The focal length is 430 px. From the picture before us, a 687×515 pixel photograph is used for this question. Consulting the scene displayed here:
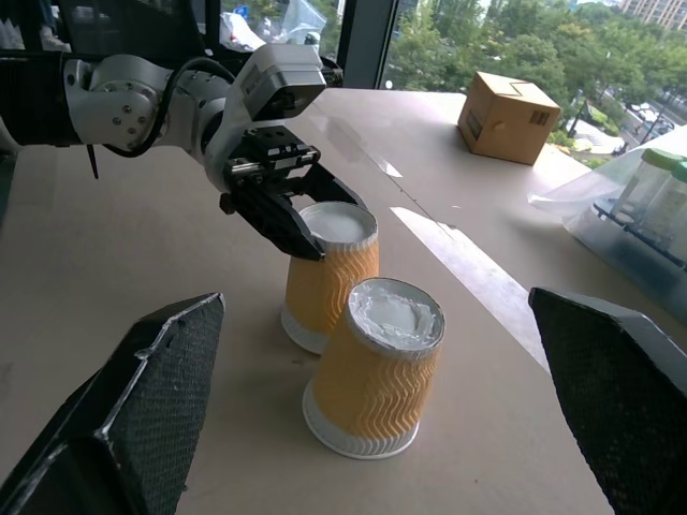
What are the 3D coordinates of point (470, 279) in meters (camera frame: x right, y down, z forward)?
(0.120, 0.016, 0.384)

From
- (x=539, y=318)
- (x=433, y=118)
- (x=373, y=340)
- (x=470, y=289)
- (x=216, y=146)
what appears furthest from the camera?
(x=433, y=118)

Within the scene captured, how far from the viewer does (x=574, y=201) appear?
0.463 meters

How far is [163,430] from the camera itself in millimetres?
69

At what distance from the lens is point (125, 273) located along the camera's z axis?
313 millimetres

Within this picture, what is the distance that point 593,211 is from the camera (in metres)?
0.448

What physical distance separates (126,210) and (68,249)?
2.52 inches

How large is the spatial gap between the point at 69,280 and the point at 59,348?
61 mm

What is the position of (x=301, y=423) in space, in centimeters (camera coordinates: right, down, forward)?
(-2.2, 9.5, 24.8)

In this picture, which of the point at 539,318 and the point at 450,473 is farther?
the point at 450,473

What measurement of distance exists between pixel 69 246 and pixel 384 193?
0.312 metres

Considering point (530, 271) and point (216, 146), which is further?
point (530, 271)

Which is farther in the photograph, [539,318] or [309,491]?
[309,491]

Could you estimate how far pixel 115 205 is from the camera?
14.72 inches

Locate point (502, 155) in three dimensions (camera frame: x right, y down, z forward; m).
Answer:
(0.240, -0.156, 0.613)

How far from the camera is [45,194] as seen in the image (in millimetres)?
368

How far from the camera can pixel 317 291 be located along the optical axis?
26.0 centimetres

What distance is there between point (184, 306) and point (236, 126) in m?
0.209

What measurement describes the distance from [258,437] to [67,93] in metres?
0.255

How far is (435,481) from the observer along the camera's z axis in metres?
0.233

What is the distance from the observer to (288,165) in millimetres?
279

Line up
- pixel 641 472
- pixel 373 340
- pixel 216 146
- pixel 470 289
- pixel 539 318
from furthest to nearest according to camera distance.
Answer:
pixel 470 289
pixel 216 146
pixel 373 340
pixel 539 318
pixel 641 472

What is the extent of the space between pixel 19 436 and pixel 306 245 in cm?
17.7
